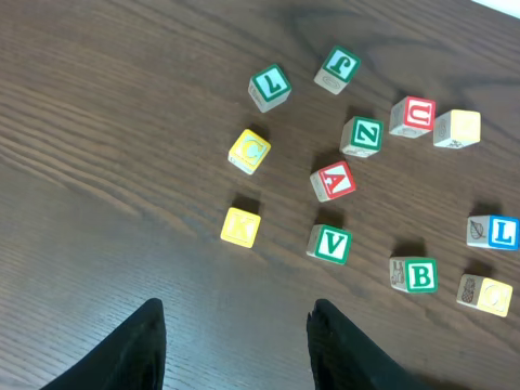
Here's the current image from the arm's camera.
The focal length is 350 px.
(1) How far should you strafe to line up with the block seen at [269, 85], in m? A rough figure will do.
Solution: 0.03 m right.
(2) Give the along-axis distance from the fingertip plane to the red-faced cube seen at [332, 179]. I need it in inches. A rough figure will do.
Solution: 9 in.
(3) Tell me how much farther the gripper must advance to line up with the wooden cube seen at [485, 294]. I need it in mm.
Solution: 182 mm.
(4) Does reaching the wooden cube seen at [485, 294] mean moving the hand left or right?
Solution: Right.
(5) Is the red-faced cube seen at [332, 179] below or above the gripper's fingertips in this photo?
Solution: Above.
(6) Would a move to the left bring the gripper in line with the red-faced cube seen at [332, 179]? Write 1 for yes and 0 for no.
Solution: 0
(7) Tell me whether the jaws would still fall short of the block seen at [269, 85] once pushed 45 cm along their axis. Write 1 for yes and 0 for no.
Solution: 0
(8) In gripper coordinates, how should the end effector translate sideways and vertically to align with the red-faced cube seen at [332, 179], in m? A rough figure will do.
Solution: 0.09 m right and 0.06 m down.
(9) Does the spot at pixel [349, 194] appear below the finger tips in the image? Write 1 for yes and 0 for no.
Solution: 0.
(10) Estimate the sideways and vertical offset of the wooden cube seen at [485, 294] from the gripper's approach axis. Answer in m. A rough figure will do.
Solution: 0.24 m right and 0.15 m down.
